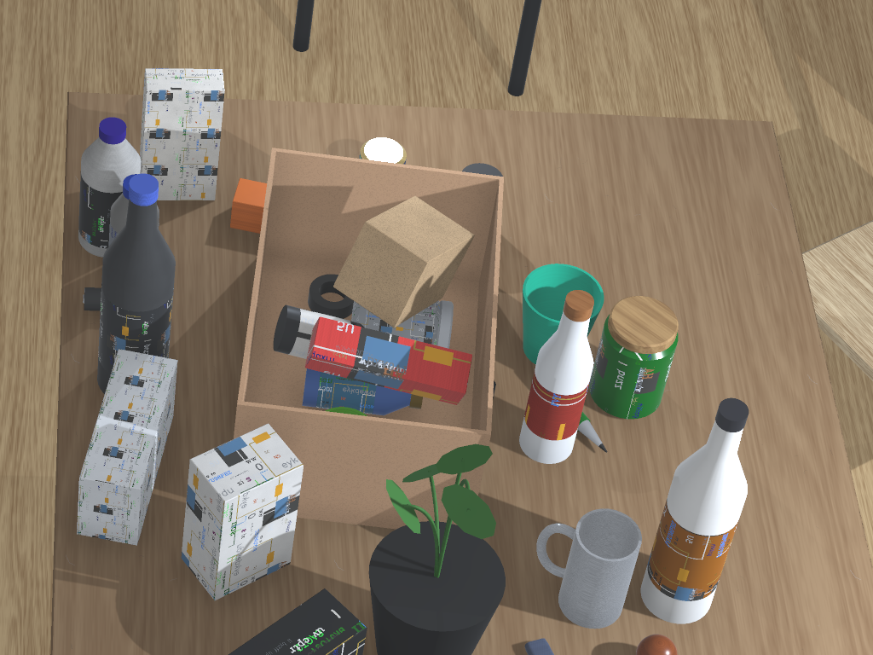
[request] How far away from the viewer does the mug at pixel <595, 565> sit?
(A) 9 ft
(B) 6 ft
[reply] A
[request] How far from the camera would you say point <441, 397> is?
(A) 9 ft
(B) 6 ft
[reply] A
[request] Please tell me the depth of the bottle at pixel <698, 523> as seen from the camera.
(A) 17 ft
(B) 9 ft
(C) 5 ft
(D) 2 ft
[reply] B
